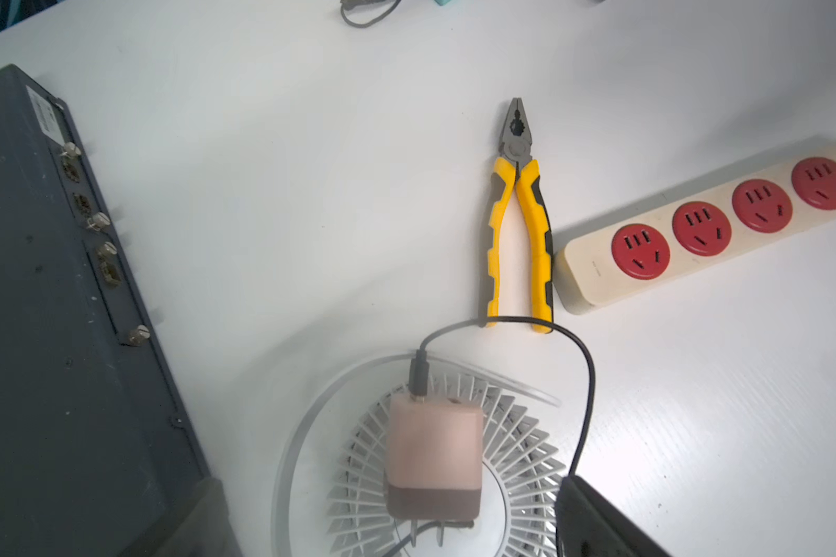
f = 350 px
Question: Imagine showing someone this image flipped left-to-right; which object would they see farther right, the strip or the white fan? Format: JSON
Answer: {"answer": "the white fan"}

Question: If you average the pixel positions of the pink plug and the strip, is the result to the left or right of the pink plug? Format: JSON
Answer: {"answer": "right"}

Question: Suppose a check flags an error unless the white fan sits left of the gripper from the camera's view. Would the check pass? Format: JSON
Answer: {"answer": "no"}

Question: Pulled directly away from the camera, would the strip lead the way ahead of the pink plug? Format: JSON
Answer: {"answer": "yes"}

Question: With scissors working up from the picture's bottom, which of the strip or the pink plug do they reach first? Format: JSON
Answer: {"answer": "the pink plug"}

